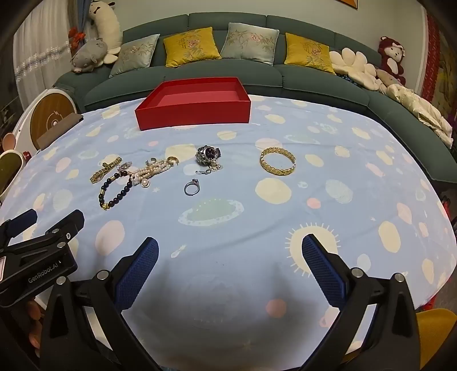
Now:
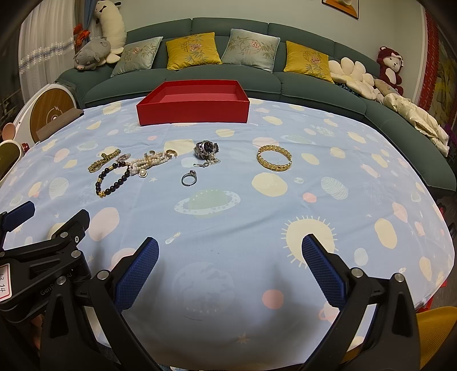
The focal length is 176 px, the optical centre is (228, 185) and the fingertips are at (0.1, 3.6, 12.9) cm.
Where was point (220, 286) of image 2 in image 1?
[225, 297]
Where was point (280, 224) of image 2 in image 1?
[283, 233]
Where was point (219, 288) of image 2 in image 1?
[224, 299]
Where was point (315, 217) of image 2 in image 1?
[319, 224]
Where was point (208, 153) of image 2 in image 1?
[210, 159]
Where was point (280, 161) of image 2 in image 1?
[284, 164]
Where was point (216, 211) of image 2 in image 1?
[220, 222]
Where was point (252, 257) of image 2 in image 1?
[256, 267]
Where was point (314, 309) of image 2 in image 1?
[315, 315]
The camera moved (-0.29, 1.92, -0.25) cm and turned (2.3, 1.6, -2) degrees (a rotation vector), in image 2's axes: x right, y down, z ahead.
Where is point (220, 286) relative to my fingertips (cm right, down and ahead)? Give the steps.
Same point in image 1: (225, 297)
Lens distortion: too large to triangulate
Estimated depth ≈ 13.4 cm
Right of the camera ≈ -0.7 cm
Down from the camera ≈ 8.7 cm
Offset = (right, down, depth) − fingertips = (-0.7, 8.7, 13.4) − (0.1, 3.6, 12.9) = (-0.8, 5.1, 0.5) cm
If I closed now, would that point be between the fingertips? no
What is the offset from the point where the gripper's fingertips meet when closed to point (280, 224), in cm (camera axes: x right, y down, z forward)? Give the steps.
Same point in image 1: (283, 233)
Lens distortion: too large to triangulate
Estimated depth ≈ 18.3 cm
Right of the camera ≈ 5.6 cm
Down from the camera ≈ 4.3 cm
Offset = (right, down, depth) − fingertips = (5.6, 4.3, 18.3) − (0.1, 3.6, 12.9) = (5.5, 0.7, 5.4) cm
If I closed now, would that point be between the fingertips? no
